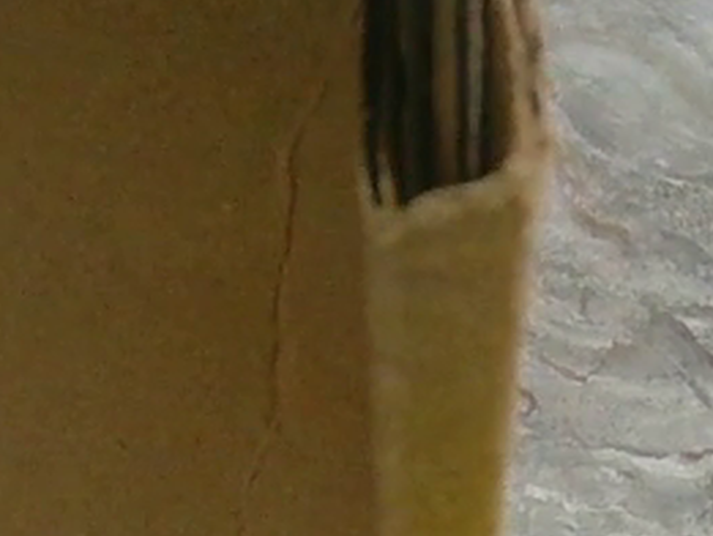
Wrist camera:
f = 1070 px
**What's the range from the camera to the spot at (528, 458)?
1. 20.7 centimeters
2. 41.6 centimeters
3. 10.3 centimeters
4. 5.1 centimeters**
2

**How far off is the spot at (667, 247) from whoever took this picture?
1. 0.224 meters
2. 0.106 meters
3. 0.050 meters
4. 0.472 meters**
4

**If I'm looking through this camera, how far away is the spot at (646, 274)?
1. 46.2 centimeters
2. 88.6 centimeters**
1

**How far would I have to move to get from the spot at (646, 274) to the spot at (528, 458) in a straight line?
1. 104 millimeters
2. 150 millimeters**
1

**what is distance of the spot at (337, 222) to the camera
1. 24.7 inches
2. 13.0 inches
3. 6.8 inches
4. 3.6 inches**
4

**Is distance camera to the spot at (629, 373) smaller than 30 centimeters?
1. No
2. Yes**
1

